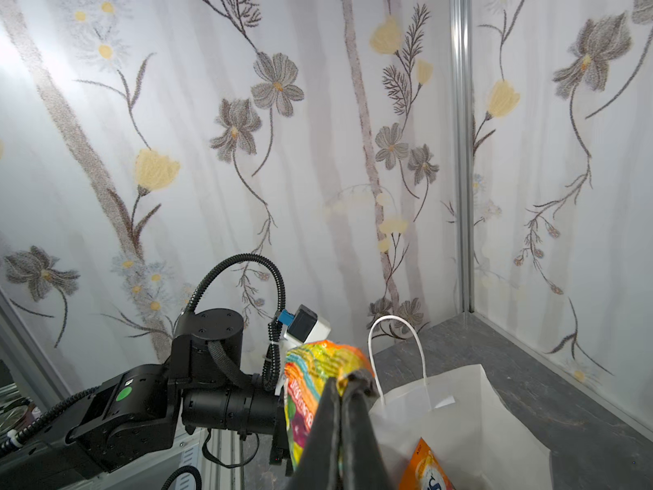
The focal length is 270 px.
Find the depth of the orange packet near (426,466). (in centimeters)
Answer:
37.4 cm
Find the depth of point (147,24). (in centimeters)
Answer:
47.1 cm
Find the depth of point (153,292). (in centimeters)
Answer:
60.7 cm
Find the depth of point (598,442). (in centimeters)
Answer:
48.4 cm
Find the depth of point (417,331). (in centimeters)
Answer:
87.6 cm
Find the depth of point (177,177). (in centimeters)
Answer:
55.7 cm
